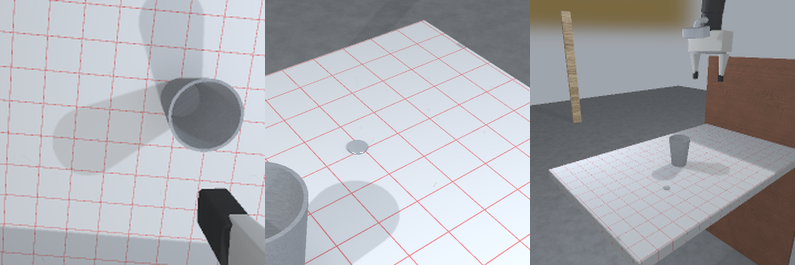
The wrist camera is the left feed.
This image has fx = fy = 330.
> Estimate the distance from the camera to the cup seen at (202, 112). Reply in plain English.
Estimated at 403 millimetres.
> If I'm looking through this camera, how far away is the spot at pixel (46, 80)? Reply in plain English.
It's about 390 millimetres away.
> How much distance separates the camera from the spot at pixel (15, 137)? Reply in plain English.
Somewhere near 406 millimetres.
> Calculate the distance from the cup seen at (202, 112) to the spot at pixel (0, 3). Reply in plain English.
Looks like 268 millimetres.
